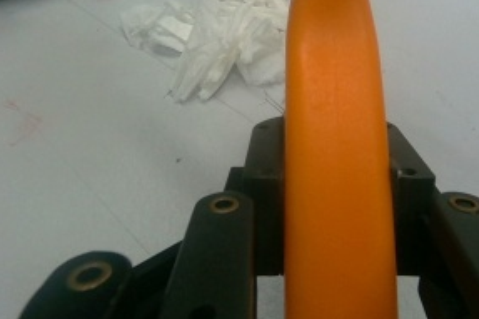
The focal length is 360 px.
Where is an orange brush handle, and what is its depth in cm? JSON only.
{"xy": [341, 256], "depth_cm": 7.0}
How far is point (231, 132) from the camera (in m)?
0.22
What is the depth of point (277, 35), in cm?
24.8
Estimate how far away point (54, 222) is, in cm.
19.6
